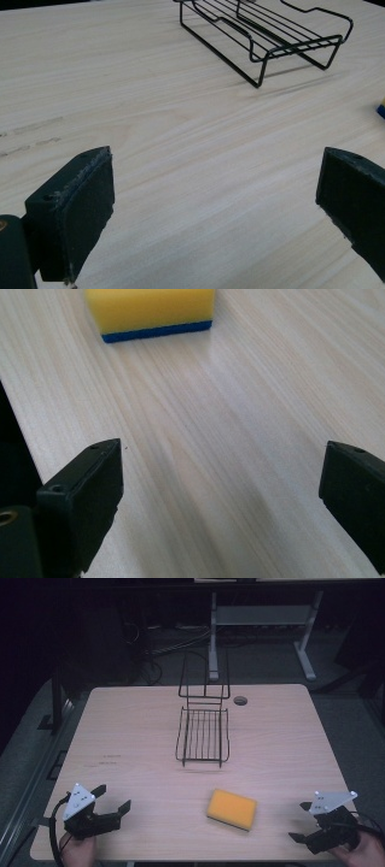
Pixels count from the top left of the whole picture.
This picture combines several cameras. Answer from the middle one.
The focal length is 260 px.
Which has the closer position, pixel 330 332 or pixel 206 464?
pixel 206 464

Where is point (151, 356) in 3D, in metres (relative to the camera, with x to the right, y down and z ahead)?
(-0.025, -0.047, 0.161)

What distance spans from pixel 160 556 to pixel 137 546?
1.2 centimetres

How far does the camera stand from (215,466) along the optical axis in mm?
138

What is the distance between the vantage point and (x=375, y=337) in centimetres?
16.7

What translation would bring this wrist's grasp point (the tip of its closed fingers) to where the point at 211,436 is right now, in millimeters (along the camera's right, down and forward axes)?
(0, -5, 31)

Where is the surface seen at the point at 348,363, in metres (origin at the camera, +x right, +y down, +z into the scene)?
(0.097, -0.044, 0.160)

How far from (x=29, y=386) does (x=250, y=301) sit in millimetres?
150

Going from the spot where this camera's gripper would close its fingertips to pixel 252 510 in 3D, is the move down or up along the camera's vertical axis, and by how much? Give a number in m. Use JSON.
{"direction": "down", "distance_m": 0.032}

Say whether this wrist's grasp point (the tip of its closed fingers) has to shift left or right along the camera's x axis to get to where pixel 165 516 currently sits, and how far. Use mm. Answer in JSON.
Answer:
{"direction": "left", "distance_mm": 24}

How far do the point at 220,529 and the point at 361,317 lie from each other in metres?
0.166

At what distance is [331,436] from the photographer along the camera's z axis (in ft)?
0.472

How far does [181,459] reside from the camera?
0.456 ft

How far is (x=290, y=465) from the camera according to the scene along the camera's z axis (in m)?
0.139

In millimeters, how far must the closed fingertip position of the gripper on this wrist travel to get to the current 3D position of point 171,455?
35

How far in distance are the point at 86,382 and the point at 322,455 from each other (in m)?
0.140

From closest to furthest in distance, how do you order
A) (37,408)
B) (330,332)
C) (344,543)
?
(344,543) → (37,408) → (330,332)

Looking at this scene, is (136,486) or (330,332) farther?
(330,332)

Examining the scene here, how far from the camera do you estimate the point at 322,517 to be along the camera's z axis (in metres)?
0.130

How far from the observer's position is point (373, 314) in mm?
174

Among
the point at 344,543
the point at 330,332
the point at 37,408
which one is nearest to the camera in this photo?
the point at 344,543

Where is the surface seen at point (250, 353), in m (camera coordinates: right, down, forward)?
(0.036, -0.050, 0.162)

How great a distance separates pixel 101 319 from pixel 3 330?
0.074 meters

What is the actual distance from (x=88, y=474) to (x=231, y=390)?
10.4 cm

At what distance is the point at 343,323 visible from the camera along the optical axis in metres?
0.171

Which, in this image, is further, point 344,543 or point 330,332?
point 330,332

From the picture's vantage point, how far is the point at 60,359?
15.9cm
